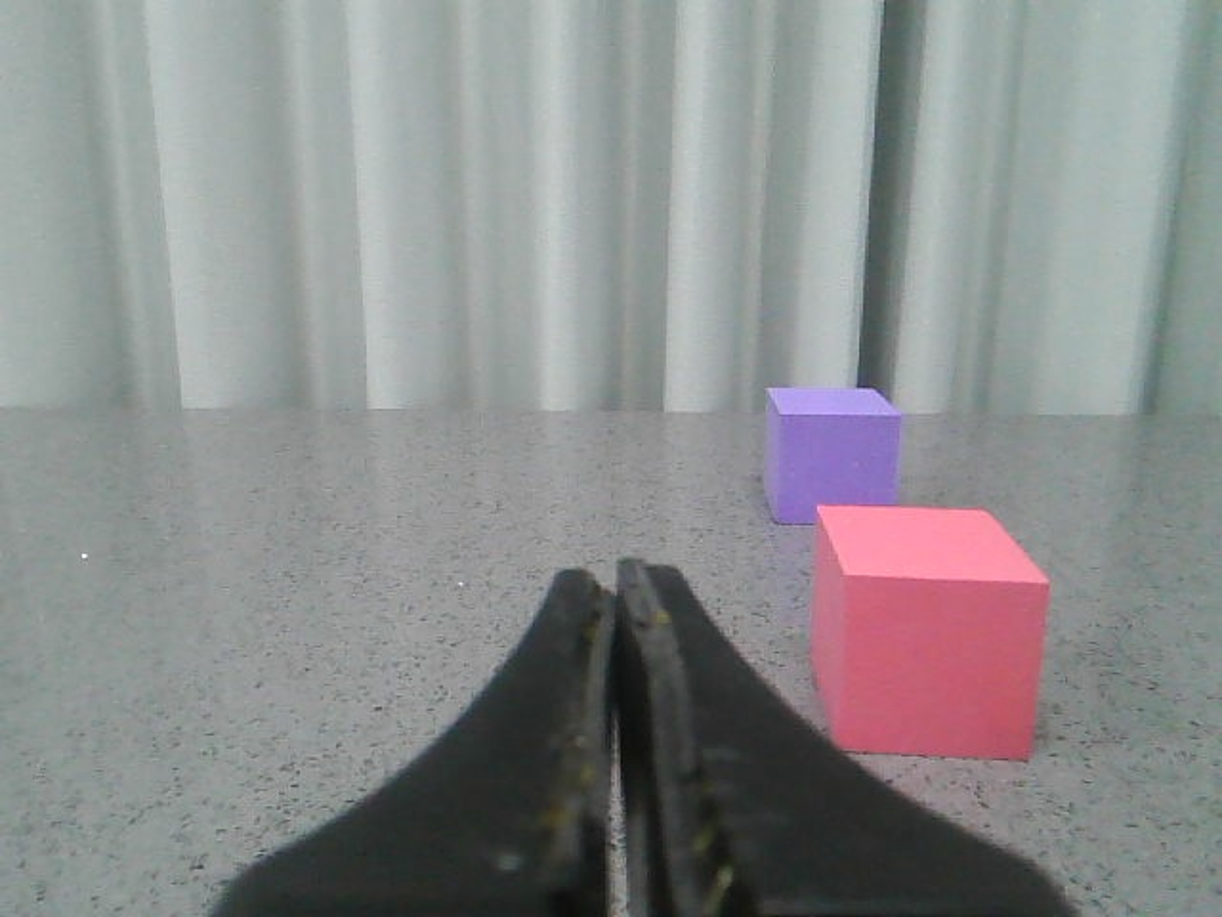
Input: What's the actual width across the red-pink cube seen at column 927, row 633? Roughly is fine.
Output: My estimate is 3 in.
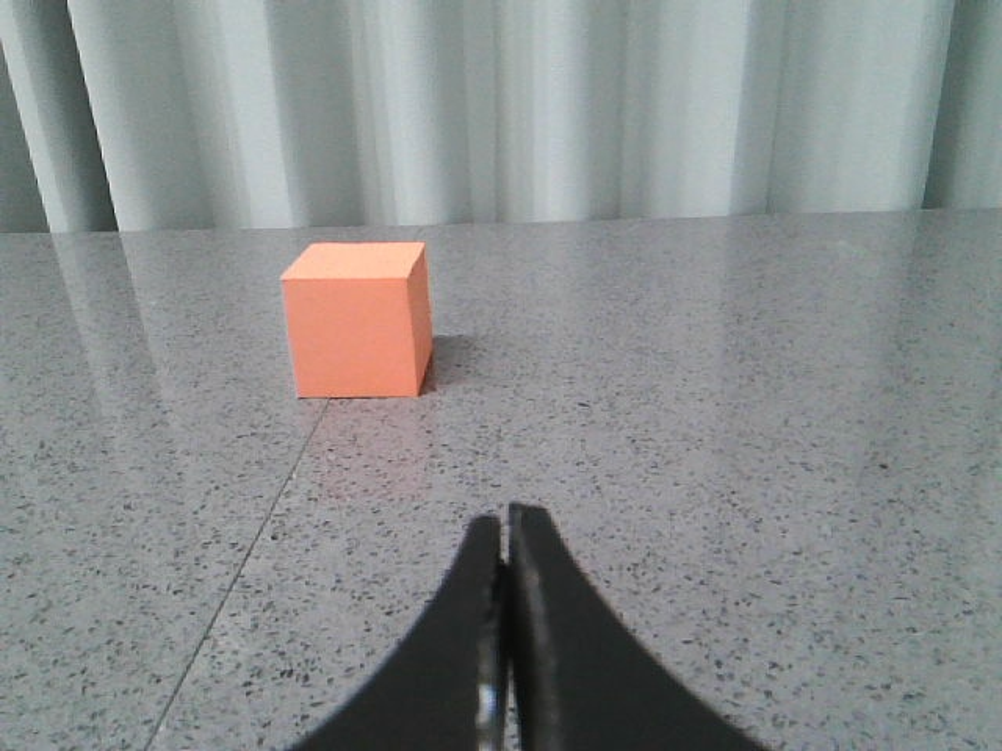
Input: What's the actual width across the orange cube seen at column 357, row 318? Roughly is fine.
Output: My estimate is 3 in.
